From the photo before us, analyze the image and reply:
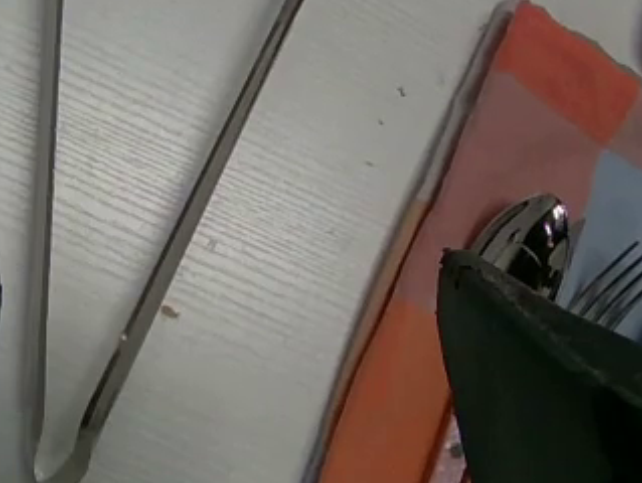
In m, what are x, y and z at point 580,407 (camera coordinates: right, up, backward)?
(0.027, -0.017, -0.088)

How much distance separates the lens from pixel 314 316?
0.312 m

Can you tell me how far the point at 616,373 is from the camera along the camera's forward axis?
0.296 feet

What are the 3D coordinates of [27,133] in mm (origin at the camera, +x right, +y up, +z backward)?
(-105, 38, -272)

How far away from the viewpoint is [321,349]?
1.025 ft

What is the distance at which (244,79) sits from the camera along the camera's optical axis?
0.306 m

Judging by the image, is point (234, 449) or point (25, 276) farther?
point (234, 449)

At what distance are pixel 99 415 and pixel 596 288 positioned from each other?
0.218 metres

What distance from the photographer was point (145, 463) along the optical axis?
0.929 ft

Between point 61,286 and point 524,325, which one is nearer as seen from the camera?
point 524,325

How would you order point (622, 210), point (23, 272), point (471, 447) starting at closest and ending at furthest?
1. point (471, 447)
2. point (23, 272)
3. point (622, 210)

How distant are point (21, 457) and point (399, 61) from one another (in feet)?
0.700

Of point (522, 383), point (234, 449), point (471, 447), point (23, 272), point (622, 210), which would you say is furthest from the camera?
point (622, 210)

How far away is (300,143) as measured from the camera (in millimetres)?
314

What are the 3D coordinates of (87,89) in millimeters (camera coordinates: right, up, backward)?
(-86, 56, -282)

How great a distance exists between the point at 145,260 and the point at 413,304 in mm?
107

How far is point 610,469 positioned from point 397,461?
0.240m

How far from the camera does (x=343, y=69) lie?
0.324 m

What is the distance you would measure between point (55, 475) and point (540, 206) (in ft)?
0.687

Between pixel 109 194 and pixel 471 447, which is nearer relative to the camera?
pixel 471 447

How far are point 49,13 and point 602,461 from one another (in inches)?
10.05

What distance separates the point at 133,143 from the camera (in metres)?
0.287

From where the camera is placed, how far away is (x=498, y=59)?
33.3 centimetres
